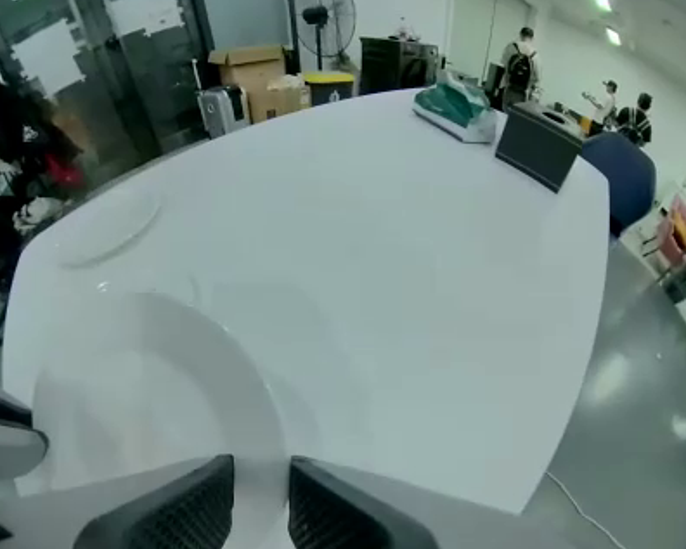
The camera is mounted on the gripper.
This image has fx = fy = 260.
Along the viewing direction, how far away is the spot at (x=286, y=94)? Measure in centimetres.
188.3 centimetres
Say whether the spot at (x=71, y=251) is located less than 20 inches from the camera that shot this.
Yes
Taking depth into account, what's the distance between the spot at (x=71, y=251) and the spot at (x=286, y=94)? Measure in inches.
84.8 inches
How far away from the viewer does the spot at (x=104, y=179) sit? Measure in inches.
71.4 inches
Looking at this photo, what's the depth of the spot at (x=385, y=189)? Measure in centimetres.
32.6 centimetres
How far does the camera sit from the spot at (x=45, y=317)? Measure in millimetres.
150 millimetres
